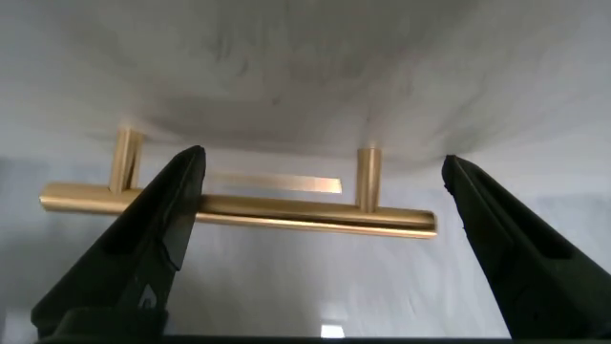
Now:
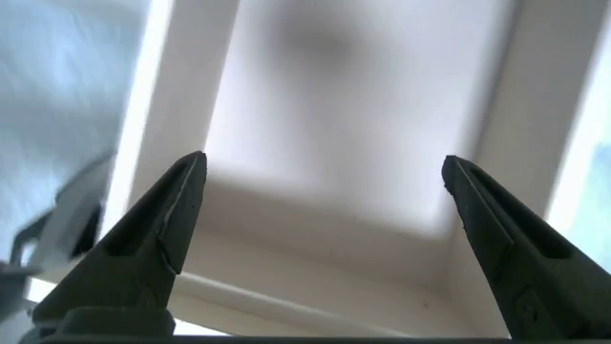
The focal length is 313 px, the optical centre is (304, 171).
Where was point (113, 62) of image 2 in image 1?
out of view
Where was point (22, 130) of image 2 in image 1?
out of view
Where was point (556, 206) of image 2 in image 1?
out of view
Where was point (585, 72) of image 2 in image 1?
out of view
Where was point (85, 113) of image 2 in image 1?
out of view
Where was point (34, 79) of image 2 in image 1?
out of view
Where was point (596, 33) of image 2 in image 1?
out of view
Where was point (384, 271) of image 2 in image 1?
out of view
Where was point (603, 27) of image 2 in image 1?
out of view
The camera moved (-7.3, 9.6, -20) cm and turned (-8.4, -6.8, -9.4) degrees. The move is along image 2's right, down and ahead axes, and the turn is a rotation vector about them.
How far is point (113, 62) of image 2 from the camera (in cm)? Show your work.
In image 1: out of view, so can't triangulate
Depth by eye ≈ 73.4 cm
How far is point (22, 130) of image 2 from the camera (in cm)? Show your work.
In image 1: out of view, so can't triangulate
Depth by eye ≈ 78.8 cm
